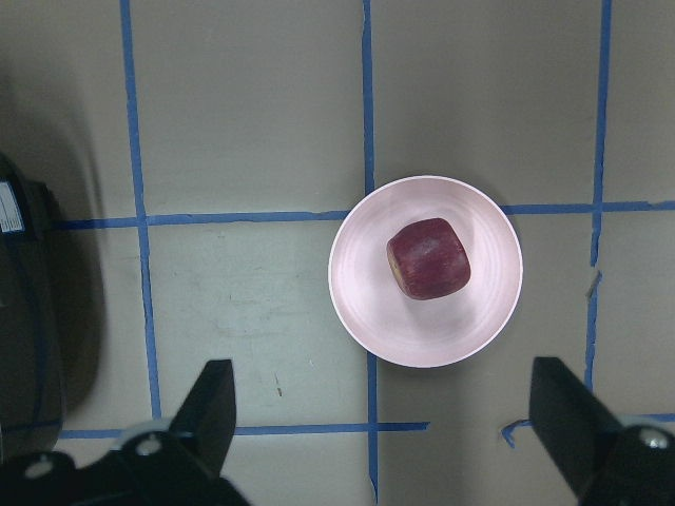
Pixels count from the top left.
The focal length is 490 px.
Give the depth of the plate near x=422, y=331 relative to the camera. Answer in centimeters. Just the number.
52.6
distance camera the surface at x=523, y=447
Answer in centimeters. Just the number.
55.3
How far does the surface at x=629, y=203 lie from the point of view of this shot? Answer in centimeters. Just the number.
51.5
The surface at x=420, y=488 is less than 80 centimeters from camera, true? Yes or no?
Yes
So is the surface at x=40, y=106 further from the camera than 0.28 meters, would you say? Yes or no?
Yes
